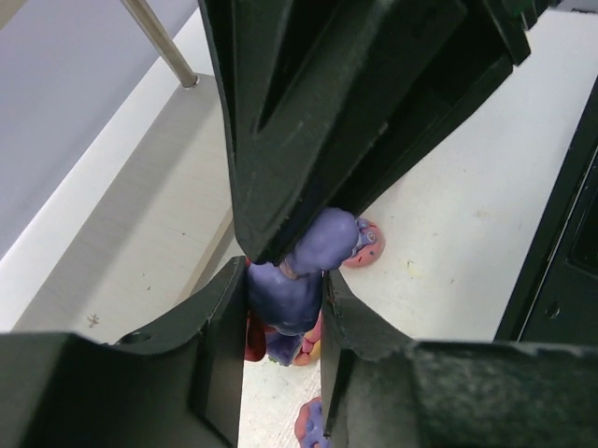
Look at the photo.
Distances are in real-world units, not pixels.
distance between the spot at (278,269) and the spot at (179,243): 0.334 m
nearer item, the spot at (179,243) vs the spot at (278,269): the spot at (278,269)
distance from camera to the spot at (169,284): 0.419 m
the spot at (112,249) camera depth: 0.462 m
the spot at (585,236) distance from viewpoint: 0.378 m
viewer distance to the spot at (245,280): 0.135 m
